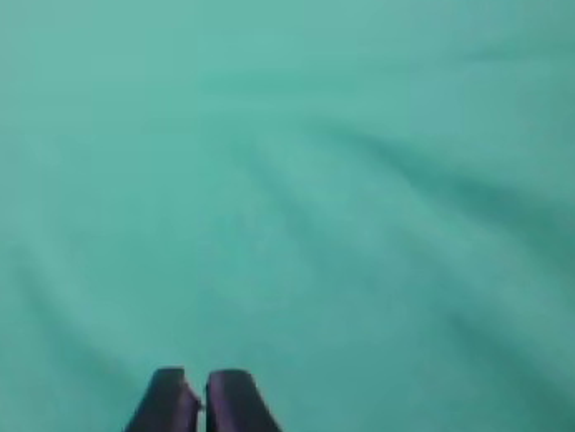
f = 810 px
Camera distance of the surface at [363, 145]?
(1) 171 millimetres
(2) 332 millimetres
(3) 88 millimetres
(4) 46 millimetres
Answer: 2
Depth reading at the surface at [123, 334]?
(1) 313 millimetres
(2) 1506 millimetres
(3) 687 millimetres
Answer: 1
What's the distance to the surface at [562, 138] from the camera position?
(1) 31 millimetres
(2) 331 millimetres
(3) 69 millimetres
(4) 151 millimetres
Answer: 2
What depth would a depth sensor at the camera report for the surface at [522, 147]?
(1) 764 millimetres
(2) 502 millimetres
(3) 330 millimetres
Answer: 3
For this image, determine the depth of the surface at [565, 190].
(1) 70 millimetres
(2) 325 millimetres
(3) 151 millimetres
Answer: 2
